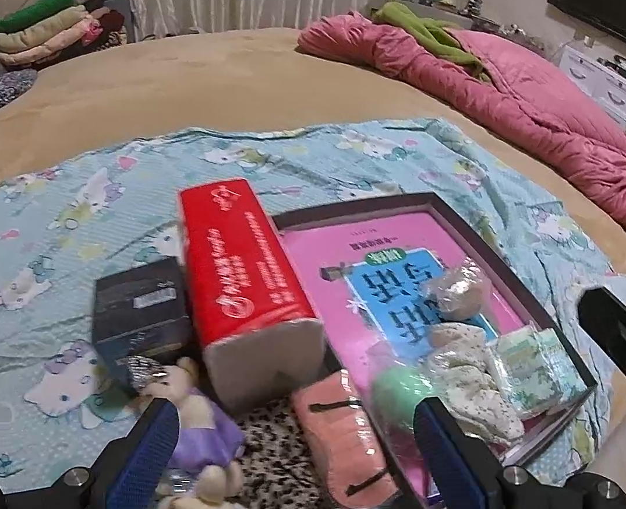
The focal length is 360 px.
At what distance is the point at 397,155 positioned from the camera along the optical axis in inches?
22.32

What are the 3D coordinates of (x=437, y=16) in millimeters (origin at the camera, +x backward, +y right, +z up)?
(-2181, 945, 1859)

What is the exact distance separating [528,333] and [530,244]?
0.223 metres

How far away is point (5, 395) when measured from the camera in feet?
0.682

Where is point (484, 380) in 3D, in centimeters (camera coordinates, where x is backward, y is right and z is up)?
(-21.9, 12.1, -8.4)

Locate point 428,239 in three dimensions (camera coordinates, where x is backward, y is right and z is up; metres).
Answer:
(-0.403, 0.135, 0.019)

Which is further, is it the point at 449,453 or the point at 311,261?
the point at 311,261

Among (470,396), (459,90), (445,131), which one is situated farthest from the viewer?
(459,90)

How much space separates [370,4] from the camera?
2.602 metres

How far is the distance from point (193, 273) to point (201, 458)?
119mm

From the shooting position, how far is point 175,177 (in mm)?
462

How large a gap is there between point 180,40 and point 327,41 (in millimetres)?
694

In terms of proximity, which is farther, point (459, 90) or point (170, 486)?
point (459, 90)

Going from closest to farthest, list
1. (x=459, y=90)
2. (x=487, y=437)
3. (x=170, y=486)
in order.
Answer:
1. (x=170, y=486)
2. (x=487, y=437)
3. (x=459, y=90)

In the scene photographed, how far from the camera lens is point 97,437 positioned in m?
0.205

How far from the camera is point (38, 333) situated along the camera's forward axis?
10.25 inches

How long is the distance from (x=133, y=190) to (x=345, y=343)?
0.347 metres

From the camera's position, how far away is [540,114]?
684 millimetres

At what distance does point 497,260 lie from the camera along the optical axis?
0.356 m

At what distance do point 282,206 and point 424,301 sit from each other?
0.662 ft

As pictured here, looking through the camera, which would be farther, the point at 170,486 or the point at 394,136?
the point at 394,136

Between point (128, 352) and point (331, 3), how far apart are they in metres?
3.207

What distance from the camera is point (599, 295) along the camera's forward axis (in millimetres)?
104
